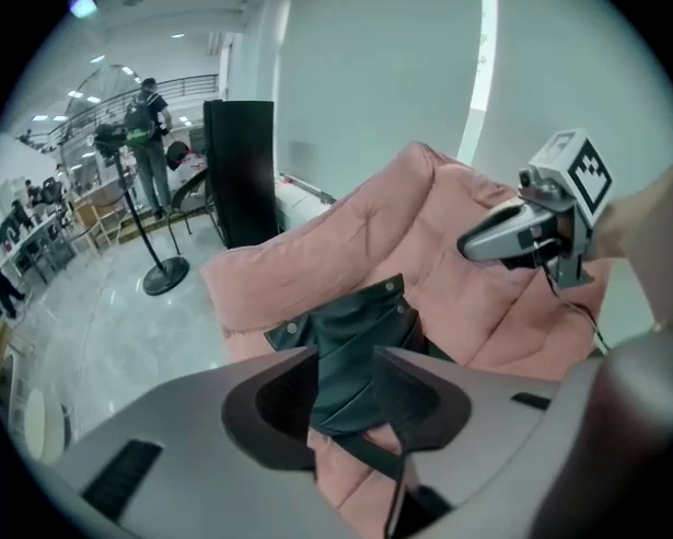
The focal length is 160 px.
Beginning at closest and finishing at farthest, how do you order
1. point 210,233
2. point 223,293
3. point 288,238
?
point 223,293 → point 288,238 → point 210,233

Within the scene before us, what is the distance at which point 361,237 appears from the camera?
442 mm

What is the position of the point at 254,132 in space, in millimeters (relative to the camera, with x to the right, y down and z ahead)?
(-476, -781, 727)

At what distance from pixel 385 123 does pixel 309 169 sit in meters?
0.70

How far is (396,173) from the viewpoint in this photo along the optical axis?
0.43 m

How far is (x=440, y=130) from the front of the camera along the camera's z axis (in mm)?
427

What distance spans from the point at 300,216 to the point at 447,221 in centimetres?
87.8

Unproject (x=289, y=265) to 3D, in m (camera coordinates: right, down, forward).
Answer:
(-0.102, -0.008, 0.350)

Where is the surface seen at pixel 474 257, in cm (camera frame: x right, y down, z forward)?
(13.6, -1.1, 13.3)

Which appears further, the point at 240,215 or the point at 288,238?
the point at 240,215

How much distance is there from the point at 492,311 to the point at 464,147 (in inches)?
21.16

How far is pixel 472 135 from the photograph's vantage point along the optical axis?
357 mm

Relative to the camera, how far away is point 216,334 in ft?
2.50

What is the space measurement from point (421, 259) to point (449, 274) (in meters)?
0.09

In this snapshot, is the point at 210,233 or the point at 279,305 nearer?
the point at 279,305

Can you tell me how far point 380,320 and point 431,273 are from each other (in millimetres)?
227

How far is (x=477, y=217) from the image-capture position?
1.086ft

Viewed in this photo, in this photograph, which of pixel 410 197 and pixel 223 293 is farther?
pixel 410 197

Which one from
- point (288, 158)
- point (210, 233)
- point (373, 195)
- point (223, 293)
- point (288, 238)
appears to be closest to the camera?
point (223, 293)

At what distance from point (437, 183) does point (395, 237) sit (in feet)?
0.68

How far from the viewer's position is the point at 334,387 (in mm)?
279

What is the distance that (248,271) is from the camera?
0.31 meters

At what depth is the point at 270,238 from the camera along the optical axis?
4.103ft
